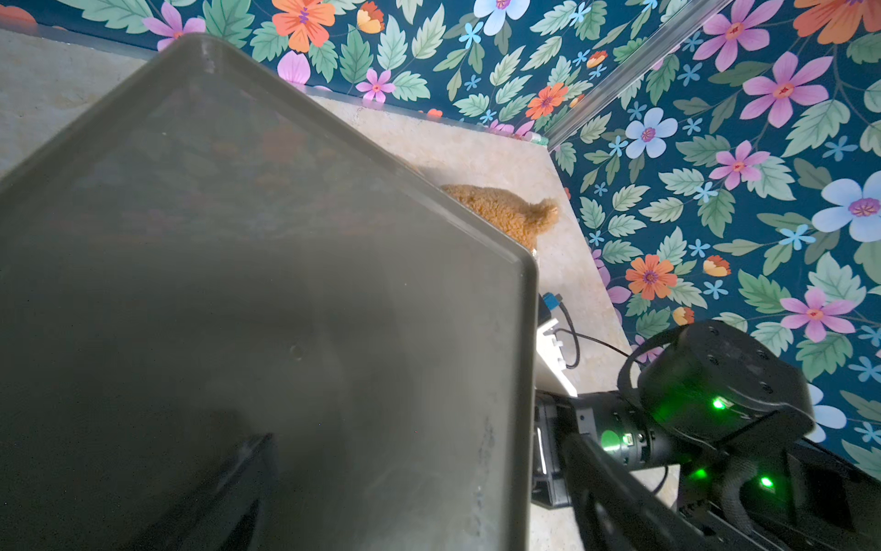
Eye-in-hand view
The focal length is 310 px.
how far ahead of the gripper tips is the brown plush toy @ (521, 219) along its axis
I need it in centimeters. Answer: ~25.5 centimeters
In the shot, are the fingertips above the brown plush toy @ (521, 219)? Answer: No
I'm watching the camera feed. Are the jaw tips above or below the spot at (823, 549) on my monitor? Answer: Above
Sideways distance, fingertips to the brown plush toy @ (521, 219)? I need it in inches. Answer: Right 4.0 inches
